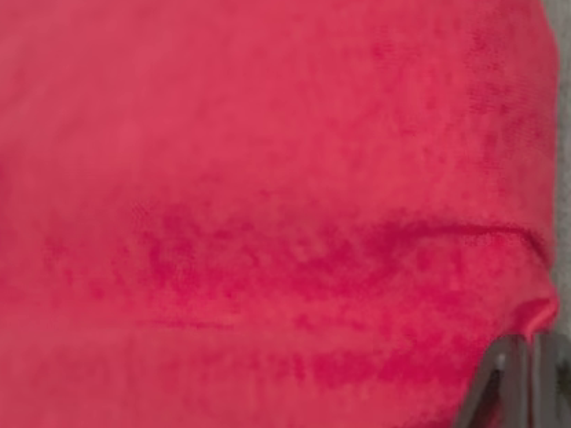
the point at (359,282) distance to camera (inches):
4
which farther the point at (520,372) vs the point at (279,8):
point at (279,8)
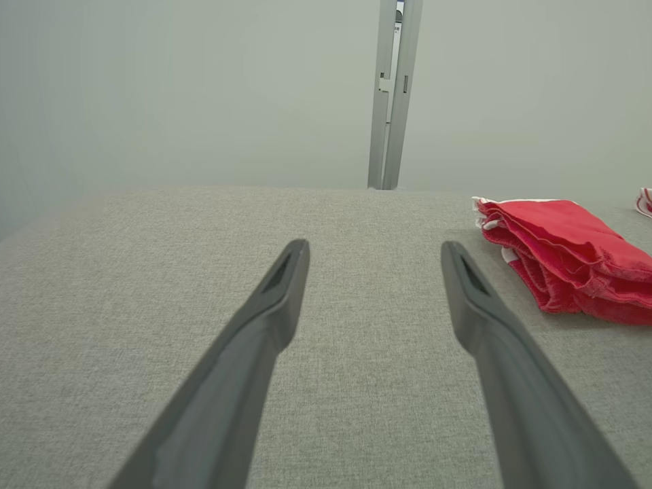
the point at (129,174) distance to camera (inches):
32
which farther the point at (170,416) vs the point at (189,332):
point at (189,332)
